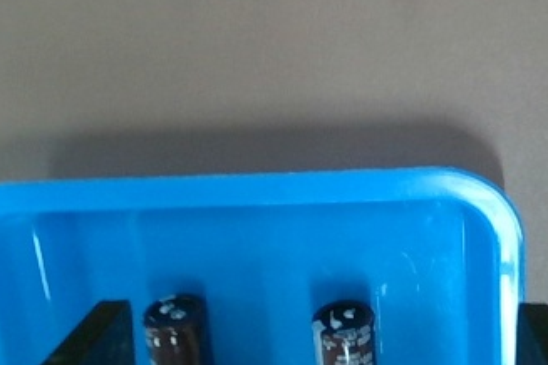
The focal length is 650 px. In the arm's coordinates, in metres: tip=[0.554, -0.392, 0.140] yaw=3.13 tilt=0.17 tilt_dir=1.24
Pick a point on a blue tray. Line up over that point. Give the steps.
Blue tray: at (418, 243)
Spot straight below the gripper: (355, 172)
Gap right in the image ≈ 0.027 m
Gap up in the image ≈ -0.049 m
Image right, in the arm's axes = (cos(yaw), sin(yaw)) = (cos(3.13), sin(3.13)) = (-1.000, 0.012)
Image up, in the arm's axes = (-sin(yaw), cos(yaw)) = (-0.012, -1.000)
Move = gap right × image right + gap up × image up = 0.027 × (-1.000, 0.012) + (-0.049) × (-0.012, -1.000) = (-0.026, 0.049) m
Target = tip + move = (0.554, -0.392) + (-0.026, 0.049) = (0.528, -0.343) m
Length of the move = √((-0.026)² + 0.049²) = 0.055 m
Lined up before moving (within 0.02 m)? 0.055 ≥ 0.02, so no
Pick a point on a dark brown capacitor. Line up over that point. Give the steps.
Dark brown capacitor: at (176, 320)
Spot straight below the gripper: (355, 172)
Gap right in the image ≈ -0.089 m
Gap up in the image ≈ -0.080 m
Image right, in the arm's axes = (cos(yaw), sin(yaw)) = (cos(3.13), sin(3.13)) = (-1.000, 0.012)
Image up, in the arm's axes = (-sin(yaw), cos(yaw)) = (-0.012, -1.000)
Move = gap right × image right + gap up × image up = -0.089 × (-1.000, 0.012) + (-0.080) × (-0.012, -1.000) = (0.090, 0.079) m
Target = tip + move = (0.554, -0.392) + (0.090, 0.079) = (0.644, -0.313) m
Length of the move = √(0.090² + 0.079²) = 0.120 m
Lined up before moving (within 0.02 m)? 0.120 ≥ 0.02, so no
